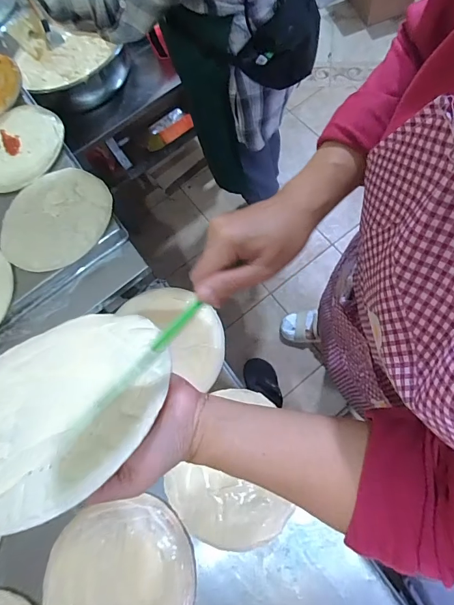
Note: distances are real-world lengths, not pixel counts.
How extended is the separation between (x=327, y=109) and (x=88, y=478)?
1.70 meters

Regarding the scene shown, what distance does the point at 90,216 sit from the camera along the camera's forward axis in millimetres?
640

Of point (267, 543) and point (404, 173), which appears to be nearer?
point (404, 173)

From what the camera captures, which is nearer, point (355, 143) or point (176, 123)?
point (355, 143)

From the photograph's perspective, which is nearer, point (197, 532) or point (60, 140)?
point (197, 532)

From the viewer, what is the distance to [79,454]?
282 mm

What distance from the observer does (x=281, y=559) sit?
22.09 inches

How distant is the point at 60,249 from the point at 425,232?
0.58 metres

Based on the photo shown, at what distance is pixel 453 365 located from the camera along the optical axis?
18.0 cm

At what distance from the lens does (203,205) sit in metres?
1.52

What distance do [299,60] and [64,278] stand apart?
1.913 ft

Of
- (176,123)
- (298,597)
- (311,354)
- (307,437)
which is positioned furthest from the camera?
(176,123)

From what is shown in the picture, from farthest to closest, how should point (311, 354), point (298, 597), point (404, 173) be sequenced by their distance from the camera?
1. point (311, 354)
2. point (298, 597)
3. point (404, 173)

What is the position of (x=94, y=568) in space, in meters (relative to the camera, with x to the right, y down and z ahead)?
(-0.184, 0.365, 0.586)

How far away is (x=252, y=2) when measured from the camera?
56.3cm

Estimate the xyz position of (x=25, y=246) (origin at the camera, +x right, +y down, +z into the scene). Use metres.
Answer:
(-0.343, -0.099, 0.645)

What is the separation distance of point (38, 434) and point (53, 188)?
1.700 feet

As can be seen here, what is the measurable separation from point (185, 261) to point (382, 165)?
1234 millimetres

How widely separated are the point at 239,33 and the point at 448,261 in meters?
0.61

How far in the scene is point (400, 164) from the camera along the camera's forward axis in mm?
223

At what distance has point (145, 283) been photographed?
2.298 ft

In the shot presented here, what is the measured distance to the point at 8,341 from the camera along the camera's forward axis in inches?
25.46

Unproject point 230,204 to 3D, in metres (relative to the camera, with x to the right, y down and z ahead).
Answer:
(0.014, -0.412, 1.523)
